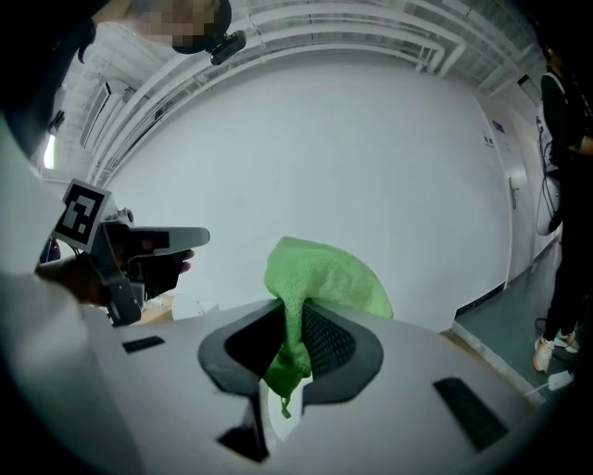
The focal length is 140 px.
Pixel (273, 234) is at a depth of 830 mm.
In this image, the depth of the cloth @ (327, 277) is roughly 107 mm.
The camera is separated from pixel (424, 215) by 671 mm.
Taking depth into account, pixel (410, 260) and the cloth @ (327, 277) are 897 mm apart.
Along the camera's viewing axis, pixel (410, 260) is 693 mm out.
The estimated depth of pixel (346, 276) from the camera is 109 mm.
As the crow flies, pixel (346, 276) to pixel (424, 215) is 945 mm.
